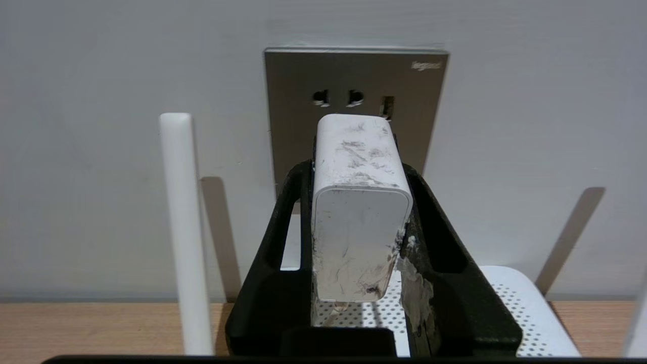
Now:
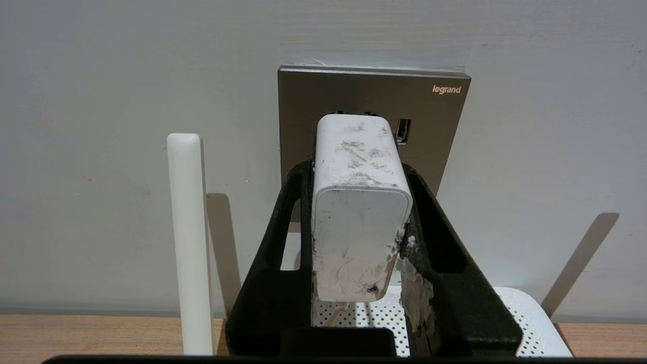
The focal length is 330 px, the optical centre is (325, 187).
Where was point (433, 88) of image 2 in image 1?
[414, 64]
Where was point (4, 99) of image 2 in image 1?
[7, 89]
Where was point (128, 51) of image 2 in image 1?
[122, 39]
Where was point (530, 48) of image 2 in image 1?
[506, 23]
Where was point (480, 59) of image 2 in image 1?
[458, 35]
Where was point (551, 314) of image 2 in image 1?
[545, 293]
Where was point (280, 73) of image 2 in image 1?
[266, 54]
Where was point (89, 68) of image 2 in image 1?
[86, 56]
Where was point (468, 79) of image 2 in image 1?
[447, 54]
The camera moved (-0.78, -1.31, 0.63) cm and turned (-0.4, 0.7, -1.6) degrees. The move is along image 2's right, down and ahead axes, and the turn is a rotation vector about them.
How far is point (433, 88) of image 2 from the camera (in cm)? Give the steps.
Same point in image 1: (414, 64)
Lens distortion: small
With the camera's turn undone = (414, 64) rotated by (0.4, -0.7, 1.6) degrees = (413, 64)
Shift in y = 64 - 88 = -24 px
Pixels from centre = 64 - 187 = -123 px
Depth = (focal length · move down - pixels from centre · move ahead) / shift = (330 · (-1.31) - (-123) · 0.63) / (-24) = (-432.3 - (-77.49)) / (-24) = -354.81 / (-24) = 14.8 cm
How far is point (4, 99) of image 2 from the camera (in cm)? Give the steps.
Same point in image 1: (7, 89)
Lens distortion: small
With the camera's turn undone = (7, 89) rotated by (0.4, -0.7, 1.6) degrees = (1, 76)
Shift in y = 76 - 99 = -23 px
Pixels from centre = 76 - 187 = -111 px
Depth = (focal length · move down - pixels from centre · move ahead) / shift = (330 · (-1.31) - (-111) · 0.63) / (-23) = (-432.3 - (-69.93)) / (-23) = -362.37 / (-23) = 15.8 cm
